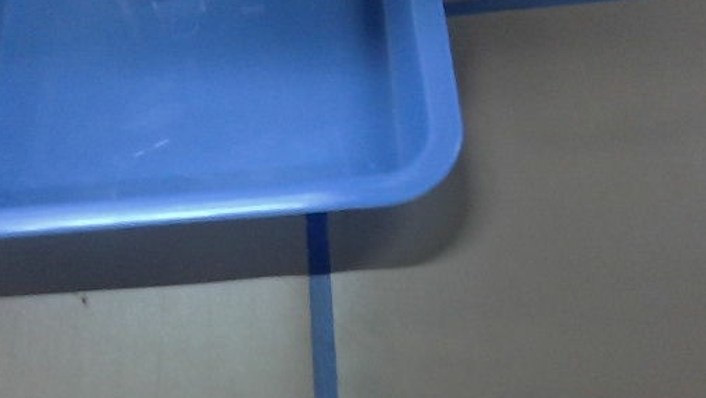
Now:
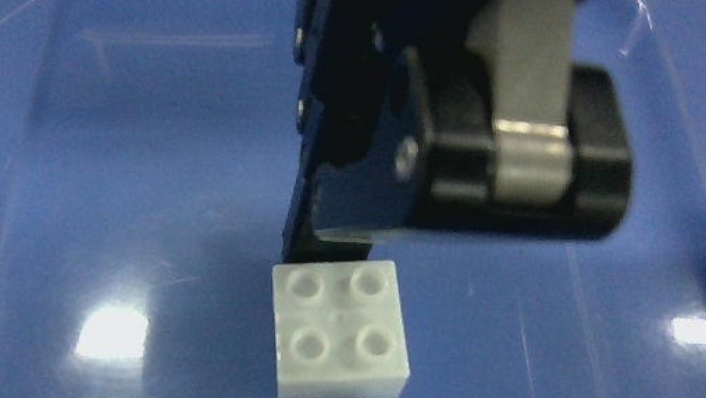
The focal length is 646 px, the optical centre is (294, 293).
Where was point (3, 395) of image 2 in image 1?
[21, 32]
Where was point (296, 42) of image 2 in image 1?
out of view
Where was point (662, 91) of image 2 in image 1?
out of view
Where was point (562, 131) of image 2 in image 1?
moved
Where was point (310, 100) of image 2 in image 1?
moved
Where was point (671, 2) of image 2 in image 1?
out of view
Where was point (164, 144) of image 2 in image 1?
out of view
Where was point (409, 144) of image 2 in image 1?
out of view
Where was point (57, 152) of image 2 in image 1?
out of view
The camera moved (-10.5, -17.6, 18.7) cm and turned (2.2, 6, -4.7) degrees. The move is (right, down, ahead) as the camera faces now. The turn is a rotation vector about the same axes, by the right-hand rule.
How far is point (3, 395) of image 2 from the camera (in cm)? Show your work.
In image 1: (21, 32)
Lens distortion: small
Corrected for the turn = (21, 32) rotated by (-2.2, -6, 4.7) degrees = (-35, 23)
Parallax in y = 23 − 395 = -372 px
Pixels from centre = 23 − 293 = -270 px
Depth = (focal length × move down − pixels from centre × move ahead) / parallax = (646 × (-17.6) − (-270) × 18.7) / (-372) = (-11369.6 − (-5049)) / (-372) = -6320.6 / (-372) = 17.0 cm
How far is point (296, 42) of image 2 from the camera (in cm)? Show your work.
In image 1: out of view, so can't triangulate
Estimated depth ≈ 12.2 cm
